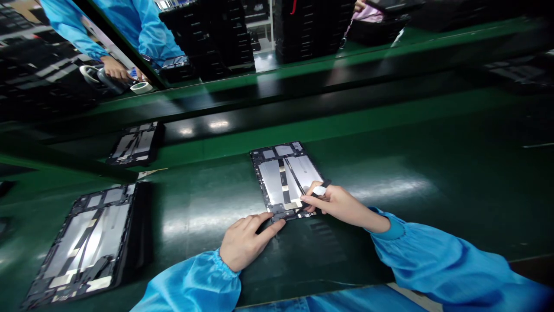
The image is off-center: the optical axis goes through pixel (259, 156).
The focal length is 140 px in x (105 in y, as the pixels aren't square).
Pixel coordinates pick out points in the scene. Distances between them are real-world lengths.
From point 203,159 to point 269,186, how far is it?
24.5cm

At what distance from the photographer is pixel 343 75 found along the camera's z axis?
89.1cm

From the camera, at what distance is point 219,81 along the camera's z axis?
74.9 cm

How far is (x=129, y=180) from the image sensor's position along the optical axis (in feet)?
1.370

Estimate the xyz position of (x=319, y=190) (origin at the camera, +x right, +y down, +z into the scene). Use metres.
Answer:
(0.110, 0.082, 0.252)

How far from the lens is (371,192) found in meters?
0.319

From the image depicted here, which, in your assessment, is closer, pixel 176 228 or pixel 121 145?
pixel 176 228

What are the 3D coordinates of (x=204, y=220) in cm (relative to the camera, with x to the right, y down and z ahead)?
(-13.0, 19.6, 32.3)

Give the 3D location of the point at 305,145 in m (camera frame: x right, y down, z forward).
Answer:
(0.142, -0.049, 0.423)

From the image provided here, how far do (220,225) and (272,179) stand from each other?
0.182 metres

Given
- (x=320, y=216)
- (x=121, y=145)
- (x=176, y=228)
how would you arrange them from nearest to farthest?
1. (x=320, y=216)
2. (x=176, y=228)
3. (x=121, y=145)

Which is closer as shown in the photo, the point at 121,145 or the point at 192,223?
the point at 192,223

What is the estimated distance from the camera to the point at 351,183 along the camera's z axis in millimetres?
335

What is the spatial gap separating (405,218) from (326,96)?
1.056 metres

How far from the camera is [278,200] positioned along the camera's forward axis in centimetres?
30.6

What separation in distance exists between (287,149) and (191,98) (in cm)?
75.7

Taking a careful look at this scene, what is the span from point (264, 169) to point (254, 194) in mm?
89

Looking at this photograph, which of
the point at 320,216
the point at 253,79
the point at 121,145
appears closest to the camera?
the point at 320,216

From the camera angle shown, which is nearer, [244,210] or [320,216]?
[320,216]

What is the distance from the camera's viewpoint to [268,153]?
388 millimetres

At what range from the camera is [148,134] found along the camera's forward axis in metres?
0.521

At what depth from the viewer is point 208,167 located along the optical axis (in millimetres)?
416

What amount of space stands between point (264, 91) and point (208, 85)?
34.6cm
